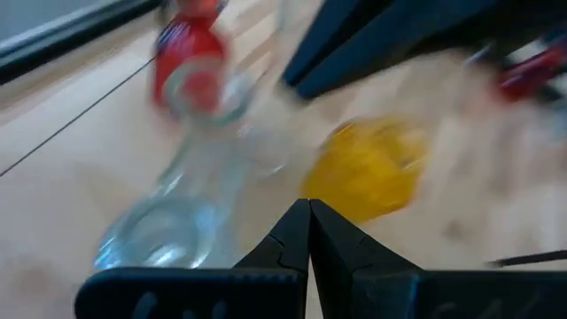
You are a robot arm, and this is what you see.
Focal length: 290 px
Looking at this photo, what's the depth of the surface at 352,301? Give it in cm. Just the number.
5.9
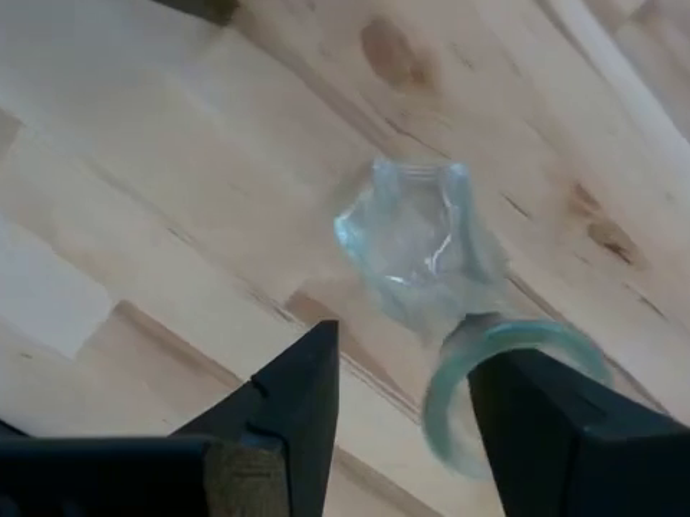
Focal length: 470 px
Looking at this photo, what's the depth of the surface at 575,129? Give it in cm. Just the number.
19.5
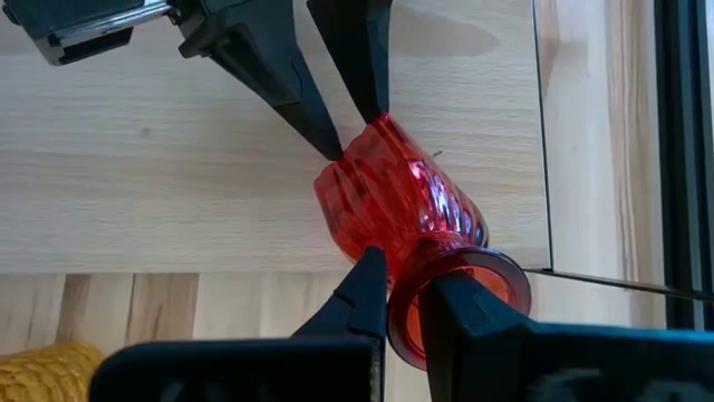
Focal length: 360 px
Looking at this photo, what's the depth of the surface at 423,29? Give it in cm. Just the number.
22.2
